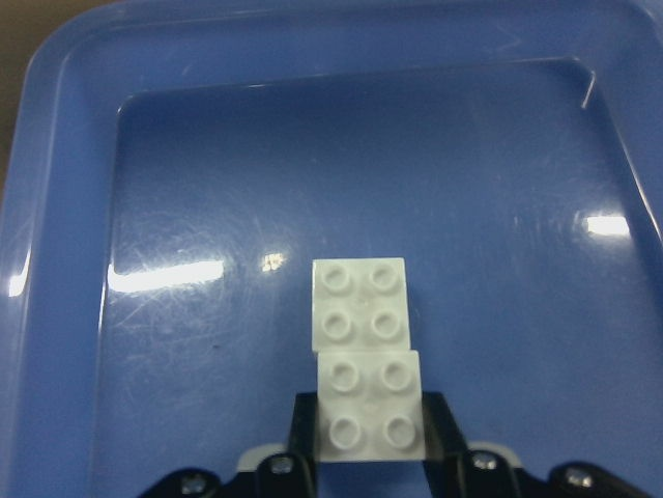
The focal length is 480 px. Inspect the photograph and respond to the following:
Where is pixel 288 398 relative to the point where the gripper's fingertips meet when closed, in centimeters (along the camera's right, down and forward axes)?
(-2.8, -0.7, 0.6)

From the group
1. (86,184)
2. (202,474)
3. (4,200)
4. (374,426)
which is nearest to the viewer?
(202,474)

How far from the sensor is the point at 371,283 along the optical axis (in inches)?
6.19

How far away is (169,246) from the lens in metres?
0.187

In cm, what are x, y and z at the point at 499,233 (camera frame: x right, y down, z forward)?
(6.4, -0.5, 18.8)

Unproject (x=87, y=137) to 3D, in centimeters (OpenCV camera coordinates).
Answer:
(-10.1, -4.4, 19.3)

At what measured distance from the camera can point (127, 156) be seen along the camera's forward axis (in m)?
0.203

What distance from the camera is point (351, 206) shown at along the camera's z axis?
0.634 feet

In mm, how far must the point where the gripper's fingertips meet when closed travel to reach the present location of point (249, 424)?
41

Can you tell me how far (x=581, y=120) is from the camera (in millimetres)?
209

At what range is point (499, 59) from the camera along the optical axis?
22.0 centimetres

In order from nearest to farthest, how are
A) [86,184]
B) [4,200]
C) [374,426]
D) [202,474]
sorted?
[202,474] → [374,426] → [4,200] → [86,184]

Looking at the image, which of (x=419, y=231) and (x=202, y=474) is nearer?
(x=202, y=474)

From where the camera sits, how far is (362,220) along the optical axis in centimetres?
19.1

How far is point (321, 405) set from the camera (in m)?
0.144

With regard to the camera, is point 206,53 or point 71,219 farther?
point 206,53

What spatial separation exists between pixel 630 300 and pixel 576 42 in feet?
0.389

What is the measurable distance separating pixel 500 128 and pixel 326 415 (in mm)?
141

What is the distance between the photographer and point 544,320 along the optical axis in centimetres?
17.5

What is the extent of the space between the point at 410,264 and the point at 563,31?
12.8cm

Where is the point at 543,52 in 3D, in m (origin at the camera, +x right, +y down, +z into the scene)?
(0.094, -0.089, 0.219)

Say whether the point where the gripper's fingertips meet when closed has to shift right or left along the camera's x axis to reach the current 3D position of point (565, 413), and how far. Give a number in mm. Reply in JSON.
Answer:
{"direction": "right", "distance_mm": 67}

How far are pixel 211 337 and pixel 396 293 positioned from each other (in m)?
0.069

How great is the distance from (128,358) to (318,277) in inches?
2.95

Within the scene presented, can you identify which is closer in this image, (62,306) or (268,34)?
(62,306)

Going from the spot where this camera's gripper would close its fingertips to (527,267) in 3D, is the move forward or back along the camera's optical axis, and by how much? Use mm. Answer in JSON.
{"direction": "forward", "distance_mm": 23}

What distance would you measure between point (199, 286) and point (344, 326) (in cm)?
6.1
